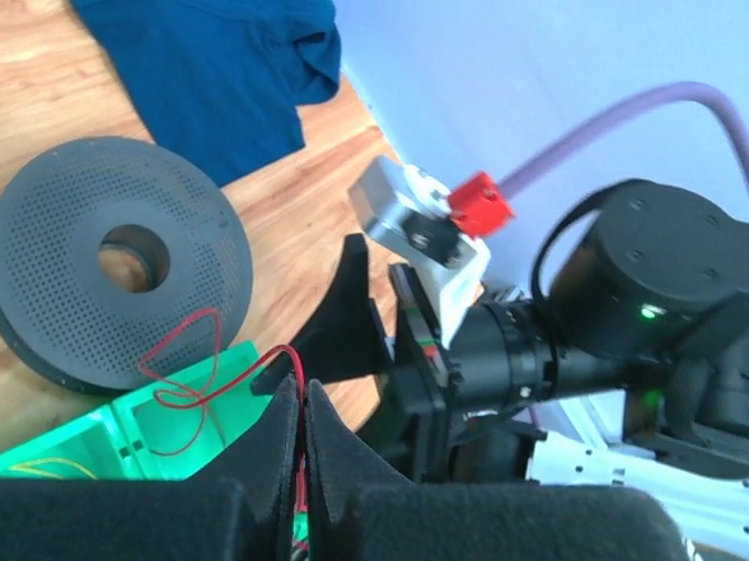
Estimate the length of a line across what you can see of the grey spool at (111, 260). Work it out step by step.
Physical size ≈ 16.3 cm
Endpoints: (60, 146), (151, 346)
Size in pixels = √((151 - 60)² + (346 - 146)²) = 220 px
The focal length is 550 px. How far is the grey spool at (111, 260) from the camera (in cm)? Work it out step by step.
Distance = focal length · physical size / size in pixels = 550 · 16.3 / 220 = 40.8 cm
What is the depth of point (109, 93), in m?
0.507
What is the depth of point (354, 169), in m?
0.654
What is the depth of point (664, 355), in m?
0.244
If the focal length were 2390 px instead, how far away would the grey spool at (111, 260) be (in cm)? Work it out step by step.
Distance = focal length · physical size / size in pixels = 2390 · 16.3 / 220 = 177.1 cm
